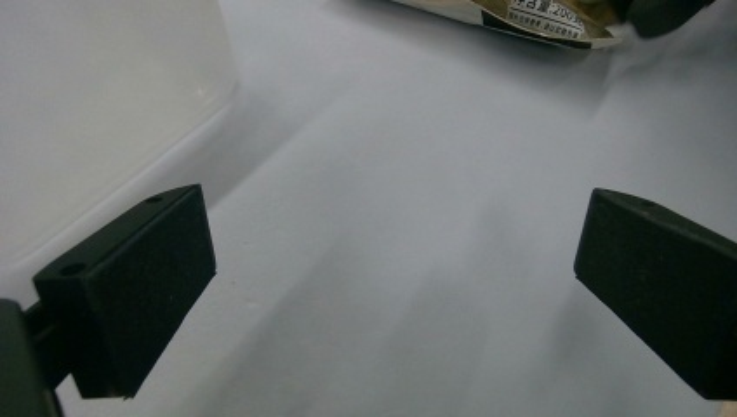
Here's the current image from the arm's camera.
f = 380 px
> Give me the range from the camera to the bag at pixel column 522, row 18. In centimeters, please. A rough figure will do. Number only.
17
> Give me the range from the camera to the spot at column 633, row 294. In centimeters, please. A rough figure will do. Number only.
8
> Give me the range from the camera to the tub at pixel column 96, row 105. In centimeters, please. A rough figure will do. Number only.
12
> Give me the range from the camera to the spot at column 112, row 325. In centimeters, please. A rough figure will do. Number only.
6
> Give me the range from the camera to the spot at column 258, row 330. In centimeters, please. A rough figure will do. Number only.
12
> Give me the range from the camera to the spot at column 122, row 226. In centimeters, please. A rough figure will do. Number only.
7
